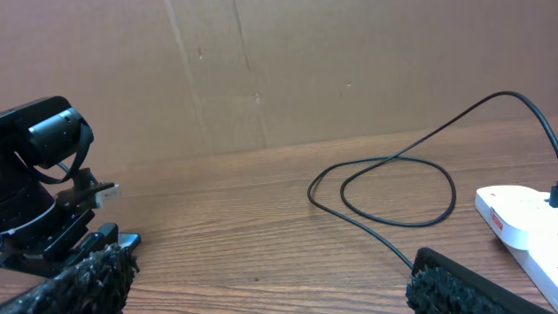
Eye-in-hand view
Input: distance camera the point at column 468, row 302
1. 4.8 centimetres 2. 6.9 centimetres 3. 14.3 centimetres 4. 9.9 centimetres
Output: 2
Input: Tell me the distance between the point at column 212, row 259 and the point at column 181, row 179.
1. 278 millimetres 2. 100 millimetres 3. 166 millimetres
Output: 1
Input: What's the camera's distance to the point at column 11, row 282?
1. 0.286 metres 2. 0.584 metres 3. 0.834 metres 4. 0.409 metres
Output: 4
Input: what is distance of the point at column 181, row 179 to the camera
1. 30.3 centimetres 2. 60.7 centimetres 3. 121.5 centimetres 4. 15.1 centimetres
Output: 2
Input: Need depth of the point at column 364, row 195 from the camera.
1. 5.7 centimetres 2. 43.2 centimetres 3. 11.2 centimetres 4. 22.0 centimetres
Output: 2
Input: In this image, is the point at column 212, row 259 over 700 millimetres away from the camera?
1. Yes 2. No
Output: 2
